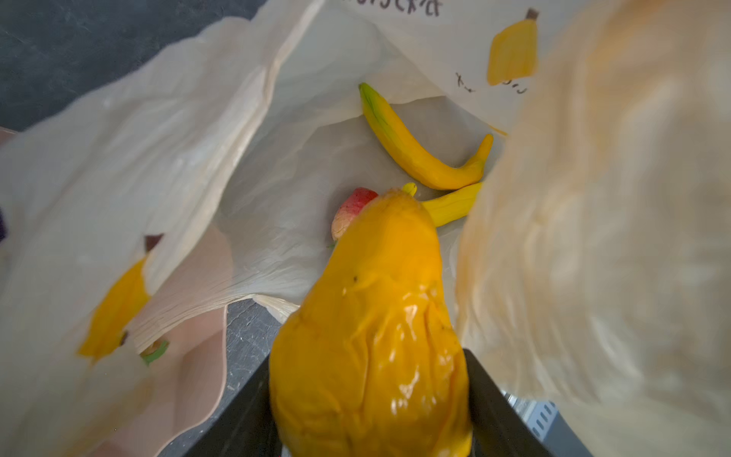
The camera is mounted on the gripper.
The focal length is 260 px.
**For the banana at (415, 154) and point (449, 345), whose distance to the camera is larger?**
the banana at (415, 154)

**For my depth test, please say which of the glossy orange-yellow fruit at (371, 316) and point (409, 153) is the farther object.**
point (409, 153)

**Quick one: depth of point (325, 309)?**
7.1 cm

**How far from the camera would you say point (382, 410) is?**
6.1 cm

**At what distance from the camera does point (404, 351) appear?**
6.6 cm

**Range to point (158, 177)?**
6.7 cm

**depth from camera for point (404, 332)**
6.8 cm

